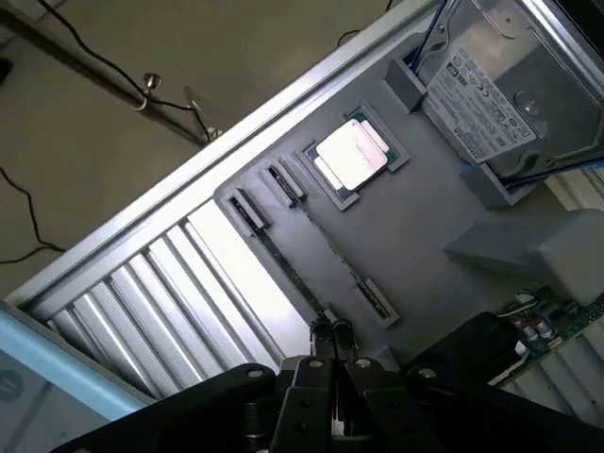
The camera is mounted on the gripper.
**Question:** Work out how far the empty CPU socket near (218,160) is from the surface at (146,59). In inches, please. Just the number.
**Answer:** No empty CPU socket in view.

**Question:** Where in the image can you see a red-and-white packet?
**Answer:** Not in the image.

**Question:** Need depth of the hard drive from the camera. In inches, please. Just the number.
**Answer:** 7.1

